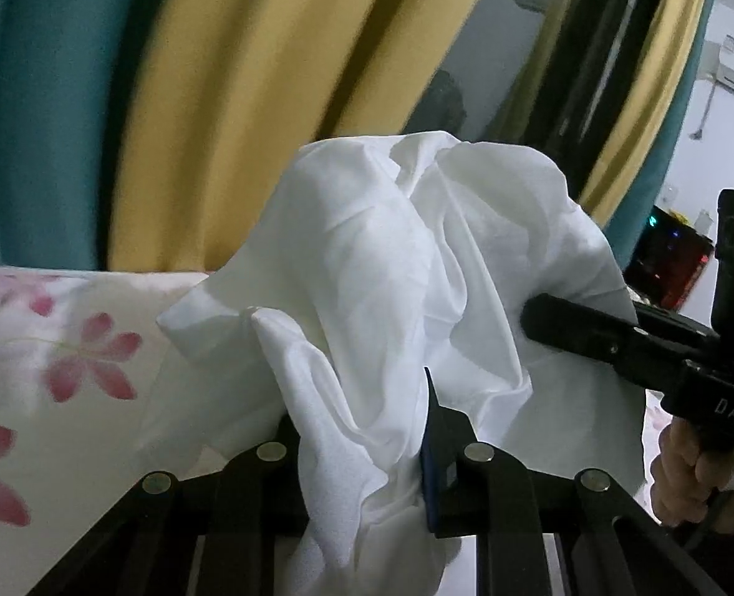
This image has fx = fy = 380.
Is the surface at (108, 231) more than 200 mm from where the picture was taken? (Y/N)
Y
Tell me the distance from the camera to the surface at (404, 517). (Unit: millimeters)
80 mm
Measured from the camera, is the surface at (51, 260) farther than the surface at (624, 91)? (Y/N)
N
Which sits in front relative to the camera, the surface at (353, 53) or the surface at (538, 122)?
The surface at (353, 53)
